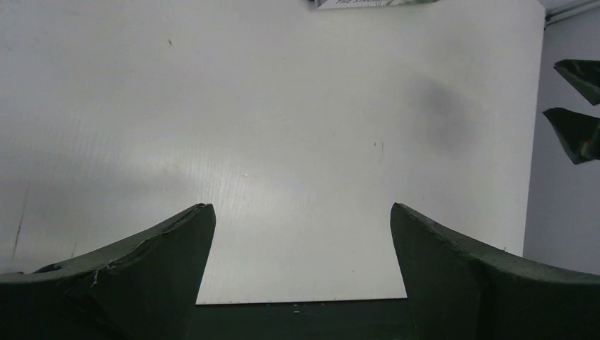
Compare the spot at (453, 219) with the spot at (564, 129): which one is closer to the camera?
The spot at (564, 129) is the nearer one.
Depth reading at the spot at (414, 135)?
20.0 inches.
Distance of the spot at (343, 85) from the lens?
It's about 17.0 inches away.
